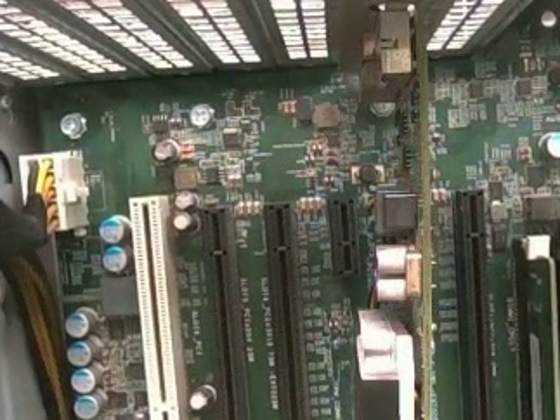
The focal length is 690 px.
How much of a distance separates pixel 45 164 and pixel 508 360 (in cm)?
15.9

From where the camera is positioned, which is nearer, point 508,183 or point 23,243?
point 23,243

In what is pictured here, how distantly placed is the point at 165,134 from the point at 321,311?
7.7 cm

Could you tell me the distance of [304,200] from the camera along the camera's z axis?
0.226m

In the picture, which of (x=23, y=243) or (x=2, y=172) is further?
(x=2, y=172)

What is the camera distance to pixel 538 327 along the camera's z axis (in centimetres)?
20.6

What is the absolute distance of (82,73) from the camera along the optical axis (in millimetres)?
214

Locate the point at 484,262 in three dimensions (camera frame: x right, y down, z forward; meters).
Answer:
(0.067, 0.017, 0.216)

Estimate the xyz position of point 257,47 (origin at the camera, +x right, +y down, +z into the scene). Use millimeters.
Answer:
(-6, -45, 193)

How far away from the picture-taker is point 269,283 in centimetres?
22.7

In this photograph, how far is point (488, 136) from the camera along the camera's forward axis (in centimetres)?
22.0

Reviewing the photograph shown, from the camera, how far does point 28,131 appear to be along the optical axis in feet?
0.766

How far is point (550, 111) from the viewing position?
0.218m

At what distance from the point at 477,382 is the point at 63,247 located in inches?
5.69

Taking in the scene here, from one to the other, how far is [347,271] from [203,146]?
6.2cm

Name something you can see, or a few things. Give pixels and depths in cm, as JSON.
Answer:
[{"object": "green motherboard", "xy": [267, 153], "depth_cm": 22.7}]

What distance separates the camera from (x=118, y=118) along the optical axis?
0.231m
